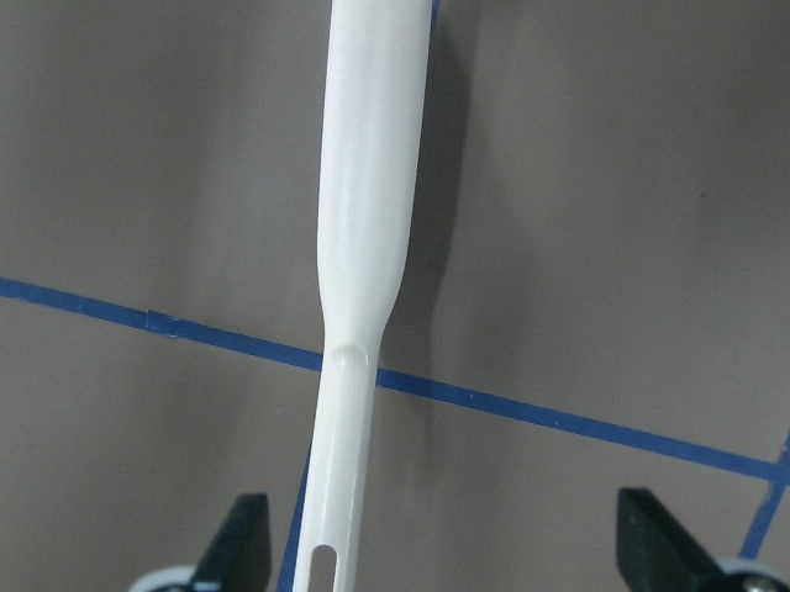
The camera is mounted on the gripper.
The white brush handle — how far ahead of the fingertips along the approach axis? 0.070 m
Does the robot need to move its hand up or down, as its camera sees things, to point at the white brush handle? up
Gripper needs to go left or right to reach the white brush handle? left
